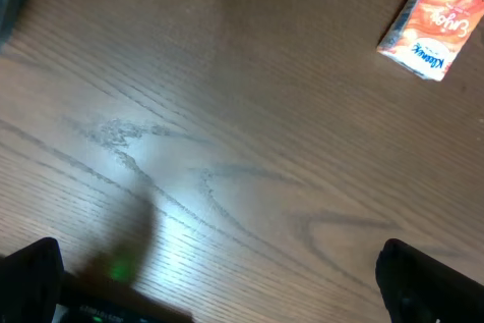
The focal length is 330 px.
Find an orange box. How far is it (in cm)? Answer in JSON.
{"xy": [447, 3], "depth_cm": 25.2}
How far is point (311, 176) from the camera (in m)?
0.322
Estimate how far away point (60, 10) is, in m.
0.274
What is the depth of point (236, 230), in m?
0.336
